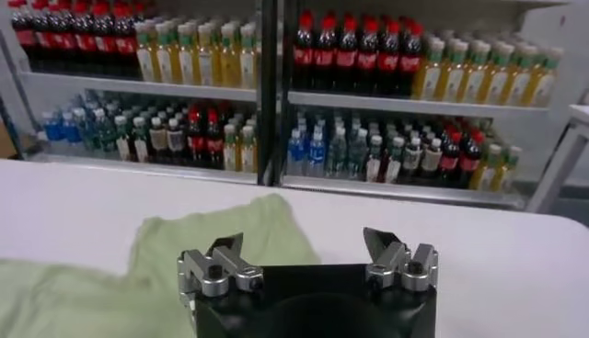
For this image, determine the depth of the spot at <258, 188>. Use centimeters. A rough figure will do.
41

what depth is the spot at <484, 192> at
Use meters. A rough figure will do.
1.14

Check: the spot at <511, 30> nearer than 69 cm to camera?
no

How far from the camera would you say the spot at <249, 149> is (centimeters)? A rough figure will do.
118

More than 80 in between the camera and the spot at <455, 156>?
no

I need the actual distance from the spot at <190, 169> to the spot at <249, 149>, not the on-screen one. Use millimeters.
241

